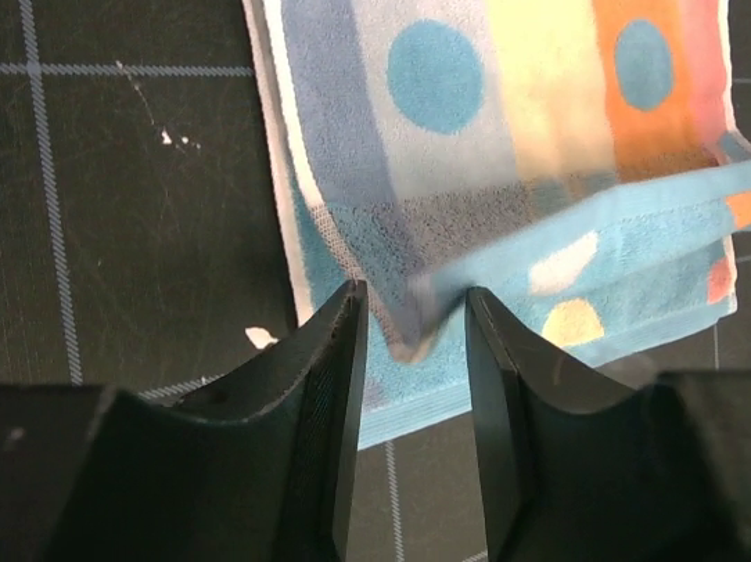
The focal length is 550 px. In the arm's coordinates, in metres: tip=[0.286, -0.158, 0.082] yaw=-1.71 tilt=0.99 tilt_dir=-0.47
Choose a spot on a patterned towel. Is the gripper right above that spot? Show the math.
Patterned towel: at (505, 122)
Where the gripper would land: (410, 298)
Gap right in the picture ≈ 0.070 m
Gap up in the picture ≈ 0.068 m
Picture right, in the arm's axes = (cos(yaw), sin(yaw)) = (cos(-1.71), sin(-1.71)) = (-0.139, -0.990)
Picture up, in the arm's axes = (-sin(yaw), cos(yaw)) = (0.990, -0.139)
Move = gap right × picture right + gap up × picture up = 0.070 × (-0.139, -0.990) + 0.068 × (0.990, -0.139) = (0.058, -0.079) m
Goal = tip + move = (0.286, -0.158) + (0.058, -0.079) = (0.344, -0.237) m
Distance to move = √(0.058² + (-0.079)²) = 0.098 m
Lined up (within 0.02 m)? 0.098 ≥ 0.02, so no
